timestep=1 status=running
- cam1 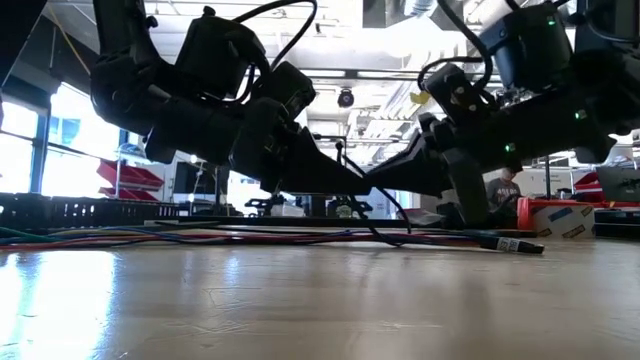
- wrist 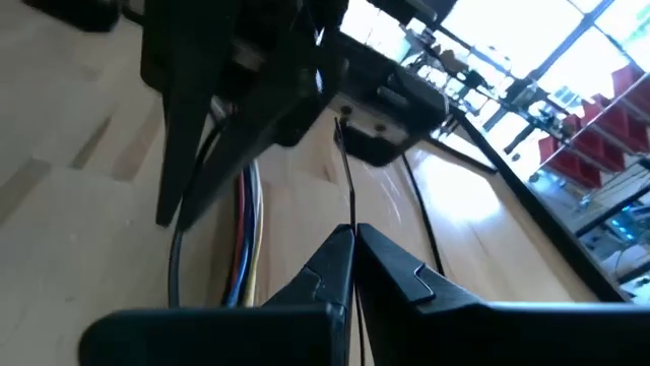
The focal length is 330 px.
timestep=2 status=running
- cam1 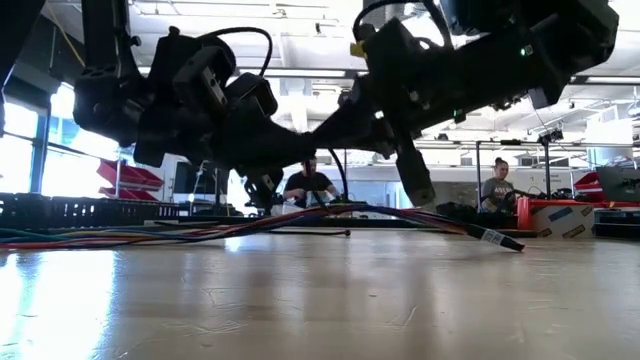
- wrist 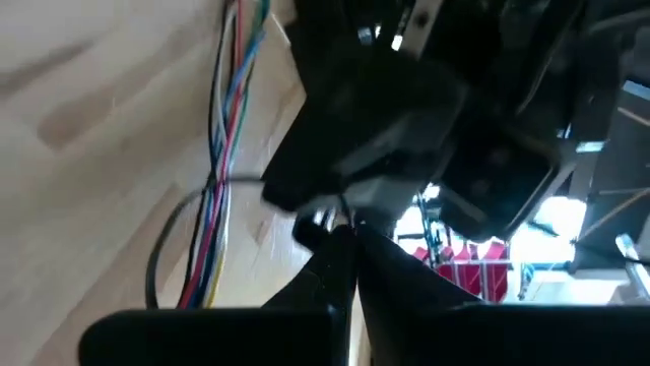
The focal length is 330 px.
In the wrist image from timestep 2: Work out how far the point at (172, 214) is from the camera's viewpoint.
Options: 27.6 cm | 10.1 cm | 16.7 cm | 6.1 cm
16.7 cm
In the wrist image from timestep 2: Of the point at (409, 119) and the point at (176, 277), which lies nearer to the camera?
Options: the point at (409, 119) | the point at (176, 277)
the point at (409, 119)
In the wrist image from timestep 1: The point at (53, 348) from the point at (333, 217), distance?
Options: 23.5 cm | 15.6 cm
15.6 cm
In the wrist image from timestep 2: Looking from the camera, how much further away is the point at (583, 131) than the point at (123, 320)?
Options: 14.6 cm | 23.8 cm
14.6 cm
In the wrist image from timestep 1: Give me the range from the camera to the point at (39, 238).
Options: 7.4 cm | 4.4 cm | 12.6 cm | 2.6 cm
12.6 cm
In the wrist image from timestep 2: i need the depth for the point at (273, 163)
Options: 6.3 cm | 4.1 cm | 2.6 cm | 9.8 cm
9.8 cm
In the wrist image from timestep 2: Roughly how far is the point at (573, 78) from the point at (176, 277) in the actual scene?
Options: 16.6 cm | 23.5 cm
23.5 cm
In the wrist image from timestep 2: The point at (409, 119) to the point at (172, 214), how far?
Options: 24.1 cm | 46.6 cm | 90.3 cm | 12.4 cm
12.4 cm
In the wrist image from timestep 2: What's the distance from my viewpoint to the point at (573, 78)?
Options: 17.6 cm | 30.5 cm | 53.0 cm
17.6 cm
